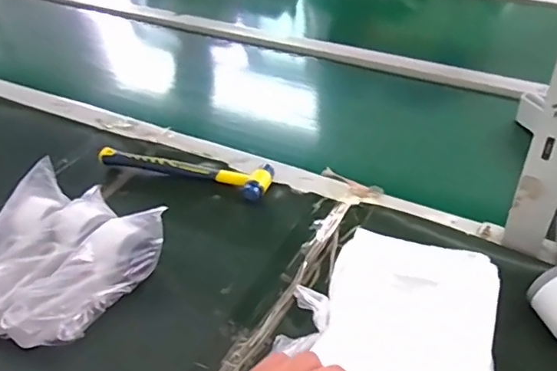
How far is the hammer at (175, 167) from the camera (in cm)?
69.2
